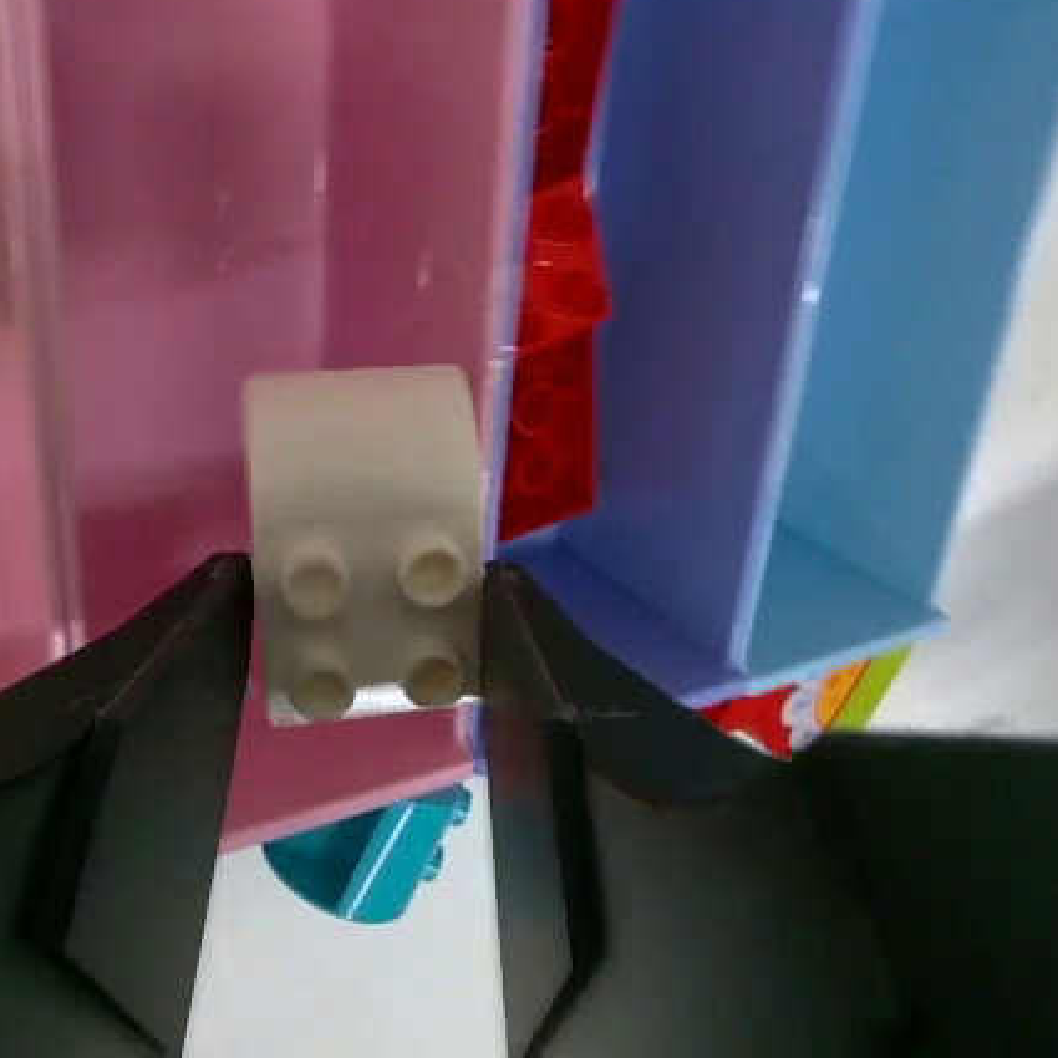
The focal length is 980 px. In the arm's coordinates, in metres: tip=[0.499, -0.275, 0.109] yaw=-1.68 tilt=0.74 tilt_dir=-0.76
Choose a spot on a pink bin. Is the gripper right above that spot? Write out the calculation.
Pink bin: at (190, 138)
Going straight down, the gripper lands at: (353, 578)
Error right in the image ≈ 0.004 m
Error up in the image ≈ 0.065 m
Image right, in the arm's axes = (cos(yaw), sin(yaw)) = (cos(-1.68), sin(-1.68)) = (-0.109, -0.994)
Image up, in the arm's axes = (-sin(yaw), cos(yaw)) = (0.994, -0.109)
Move = error right × image right + error up × image up = 0.004 × (-0.109, -0.994) + 0.065 × (0.994, -0.109) = (0.064, -0.011) m
Goal = tip + move = (0.499, -0.275) + (0.064, -0.011) = (0.563, -0.286) m
Distance to move = √(0.064² + (-0.011)²) = 0.065 m
Lined up (within 0.02 m)? 0.065 ≥ 0.02, so no
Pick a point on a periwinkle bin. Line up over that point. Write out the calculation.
Periwinkle bin: at (850, 56)
Going straight down, the gripper lands at: (353, 578)
Error right in the image ≈ 0.110 m
Error up in the image ≈ 0.079 m
Image right, in the arm's axes = (cos(yaw), sin(yaw)) = (cos(-1.68), sin(-1.68)) = (-0.109, -0.994)
Image up, in the arm's axes = (-sin(yaw), cos(yaw)) = (0.994, -0.109)
Move = error right × image right + error up × image up = 0.110 × (-0.109, -0.994) + 0.079 × (0.994, -0.109) = (0.067, -0.118) m
Goal = tip + move = (0.499, -0.275) + (0.067, -0.118) = (0.566, -0.393) m
Distance to move = √(0.067² + (-0.118)²) = 0.136 m
Lined up before moving (within 0.02 m)? 0.136 ≥ 0.02, so no
